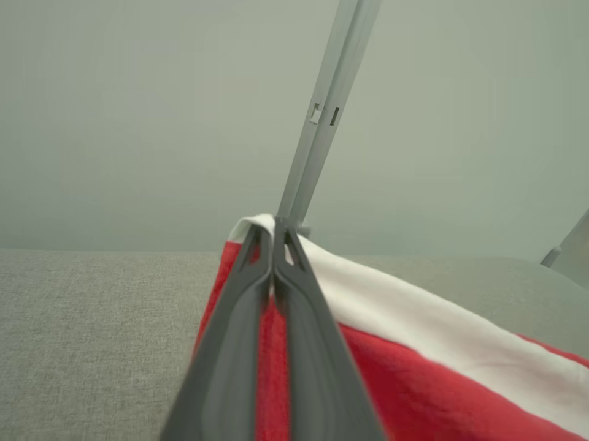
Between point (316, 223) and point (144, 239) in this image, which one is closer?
point (144, 239)

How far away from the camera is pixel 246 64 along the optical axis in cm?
46.2

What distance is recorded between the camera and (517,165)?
0.808m

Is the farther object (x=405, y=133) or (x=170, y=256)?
(x=405, y=133)

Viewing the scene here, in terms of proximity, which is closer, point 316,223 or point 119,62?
point 119,62

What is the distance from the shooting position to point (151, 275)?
0.264 meters

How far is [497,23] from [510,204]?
0.491m

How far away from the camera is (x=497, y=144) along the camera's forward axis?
0.748m

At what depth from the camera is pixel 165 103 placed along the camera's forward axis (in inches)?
17.66

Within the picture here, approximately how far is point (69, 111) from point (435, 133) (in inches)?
27.33

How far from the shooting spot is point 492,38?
1.955ft

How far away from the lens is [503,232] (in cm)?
94.2

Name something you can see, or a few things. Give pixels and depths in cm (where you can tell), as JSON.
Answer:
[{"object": "grey upright post", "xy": [321, 116], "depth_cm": 56.7}, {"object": "garment", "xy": [418, 361]}]

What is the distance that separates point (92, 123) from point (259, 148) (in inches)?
10.92

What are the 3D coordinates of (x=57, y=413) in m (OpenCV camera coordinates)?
(-0.128, 0.106, 0.147)

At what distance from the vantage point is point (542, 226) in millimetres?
987

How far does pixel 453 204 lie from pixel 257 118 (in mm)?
571

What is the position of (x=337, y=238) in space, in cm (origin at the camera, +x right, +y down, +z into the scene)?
(10.5, 4.2, 74.9)
